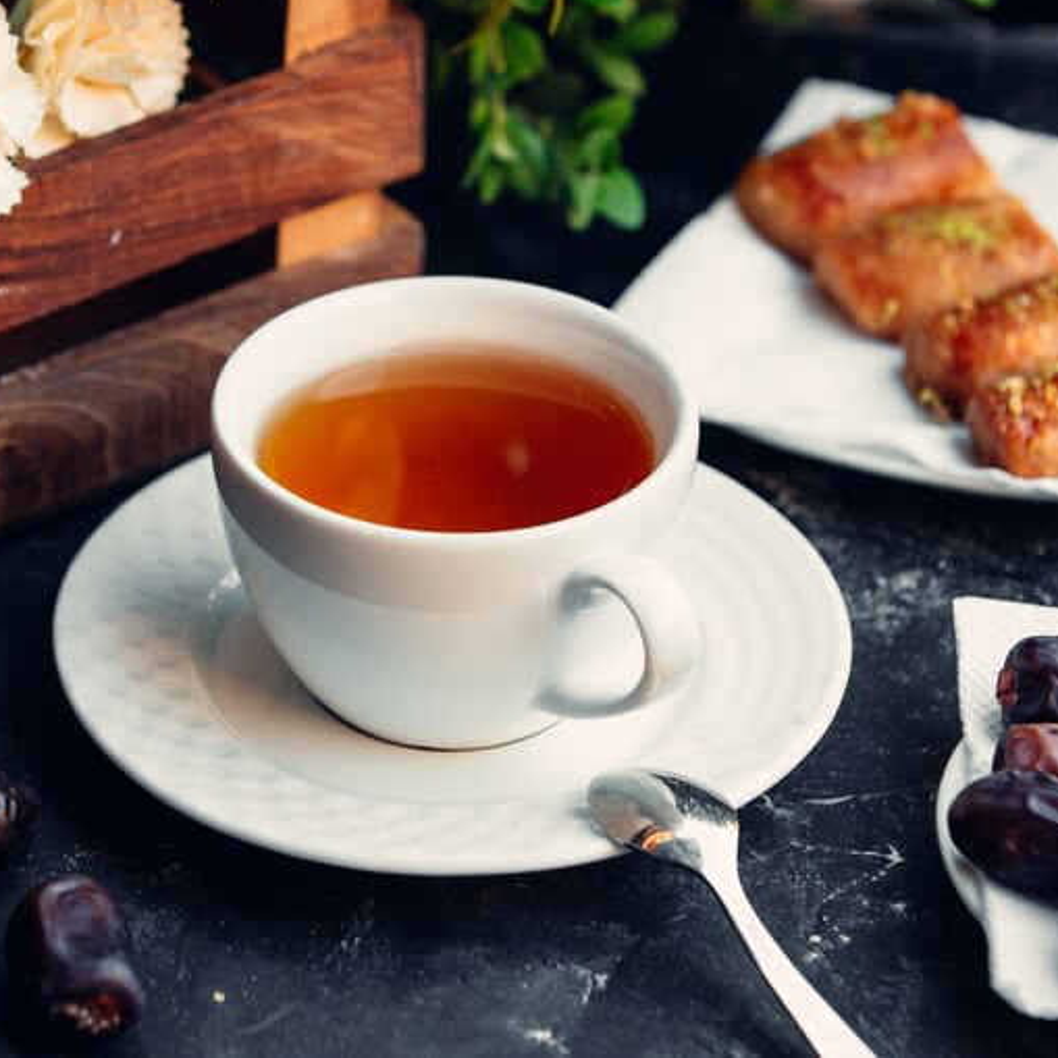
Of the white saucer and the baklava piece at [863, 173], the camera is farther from the baklava piece.
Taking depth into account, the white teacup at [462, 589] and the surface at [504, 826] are 4.3 centimeters apart.
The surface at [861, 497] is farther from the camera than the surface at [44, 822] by 10.1 centimeters.
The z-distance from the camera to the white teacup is 52.0 centimeters.
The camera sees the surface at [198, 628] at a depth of 58.2 centimeters.
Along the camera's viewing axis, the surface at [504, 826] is 52.1 centimeters out.
